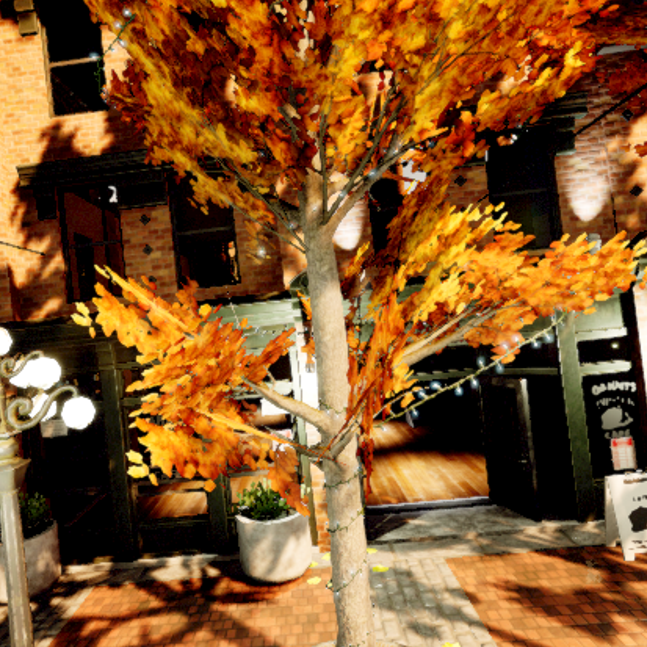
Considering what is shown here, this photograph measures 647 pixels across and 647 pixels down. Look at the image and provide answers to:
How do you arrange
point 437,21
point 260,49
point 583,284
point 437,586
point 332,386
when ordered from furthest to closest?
1. point 437,586
2. point 332,386
3. point 583,284
4. point 437,21
5. point 260,49

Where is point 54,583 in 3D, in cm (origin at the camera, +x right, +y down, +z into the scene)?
(-396, 380, 700)

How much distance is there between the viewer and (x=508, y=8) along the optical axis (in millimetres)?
3277

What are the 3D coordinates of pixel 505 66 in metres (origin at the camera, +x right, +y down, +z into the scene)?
(1.26, -1.82, 3.67)

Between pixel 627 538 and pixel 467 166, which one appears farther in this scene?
pixel 467 166

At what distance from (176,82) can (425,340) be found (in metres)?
2.95

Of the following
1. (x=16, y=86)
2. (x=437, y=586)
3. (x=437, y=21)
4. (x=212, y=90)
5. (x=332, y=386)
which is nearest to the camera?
(x=437, y=21)

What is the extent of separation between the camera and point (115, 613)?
6.35 m

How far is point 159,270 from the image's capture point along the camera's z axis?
7681 mm

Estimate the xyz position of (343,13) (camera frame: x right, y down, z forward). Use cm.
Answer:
(10, -175, 283)

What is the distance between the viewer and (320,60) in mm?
3775

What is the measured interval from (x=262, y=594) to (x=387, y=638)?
184 centimetres

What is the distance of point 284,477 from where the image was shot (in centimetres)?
321

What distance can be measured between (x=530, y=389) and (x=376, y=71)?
7749 millimetres

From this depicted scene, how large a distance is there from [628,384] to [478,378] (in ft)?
6.88

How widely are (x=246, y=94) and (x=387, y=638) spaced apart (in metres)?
5.54

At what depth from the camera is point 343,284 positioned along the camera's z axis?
5.91m

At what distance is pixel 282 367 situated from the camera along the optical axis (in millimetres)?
12530

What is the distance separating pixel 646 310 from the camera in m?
7.90

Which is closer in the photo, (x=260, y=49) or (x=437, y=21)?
(x=260, y=49)

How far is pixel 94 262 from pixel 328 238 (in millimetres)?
9342

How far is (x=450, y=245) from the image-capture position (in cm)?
416

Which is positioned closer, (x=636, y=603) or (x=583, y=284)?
(x=583, y=284)
